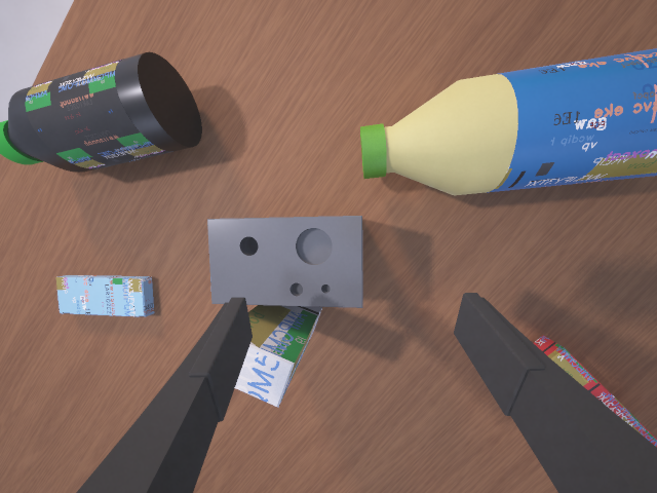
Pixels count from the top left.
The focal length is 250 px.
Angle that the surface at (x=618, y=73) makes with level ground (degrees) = 25°
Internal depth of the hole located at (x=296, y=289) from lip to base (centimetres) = 0.4 cm
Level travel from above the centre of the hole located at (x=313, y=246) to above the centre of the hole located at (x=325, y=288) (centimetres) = 2.2 cm
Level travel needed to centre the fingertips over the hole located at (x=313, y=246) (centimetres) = 3.3 cm
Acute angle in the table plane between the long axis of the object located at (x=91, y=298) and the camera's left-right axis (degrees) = 1°
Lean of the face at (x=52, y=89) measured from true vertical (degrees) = 70°
